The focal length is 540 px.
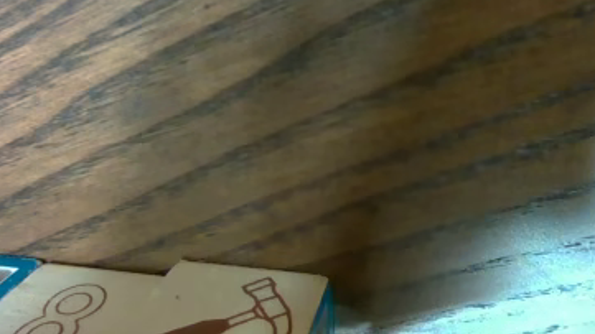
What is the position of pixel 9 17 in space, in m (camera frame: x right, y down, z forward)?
(-0.047, -0.025, 0.093)

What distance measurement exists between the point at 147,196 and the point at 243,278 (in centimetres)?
2.3

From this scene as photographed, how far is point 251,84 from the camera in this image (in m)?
0.086

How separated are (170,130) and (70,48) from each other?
0.021 meters

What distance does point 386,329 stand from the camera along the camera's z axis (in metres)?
0.101

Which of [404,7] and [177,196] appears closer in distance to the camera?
[404,7]

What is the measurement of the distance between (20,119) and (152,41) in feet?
0.107

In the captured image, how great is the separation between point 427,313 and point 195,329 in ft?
0.136

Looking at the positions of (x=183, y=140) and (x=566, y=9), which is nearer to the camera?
(x=566, y=9)

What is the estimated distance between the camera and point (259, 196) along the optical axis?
0.313 feet

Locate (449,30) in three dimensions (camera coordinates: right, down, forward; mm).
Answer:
(22, -19, 74)

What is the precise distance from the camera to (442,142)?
8.1cm

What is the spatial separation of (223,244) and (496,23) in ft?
0.203

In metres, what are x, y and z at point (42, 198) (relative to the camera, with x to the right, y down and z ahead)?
(-0.050, 0.006, 0.109)

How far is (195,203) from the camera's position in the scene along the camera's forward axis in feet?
0.327

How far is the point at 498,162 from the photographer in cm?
8.0

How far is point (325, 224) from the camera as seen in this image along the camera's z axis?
9.4 cm

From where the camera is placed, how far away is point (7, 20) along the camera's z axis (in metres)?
0.093

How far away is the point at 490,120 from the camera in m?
0.078

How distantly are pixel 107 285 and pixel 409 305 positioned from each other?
5.8 cm

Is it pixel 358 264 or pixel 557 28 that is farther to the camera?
pixel 358 264
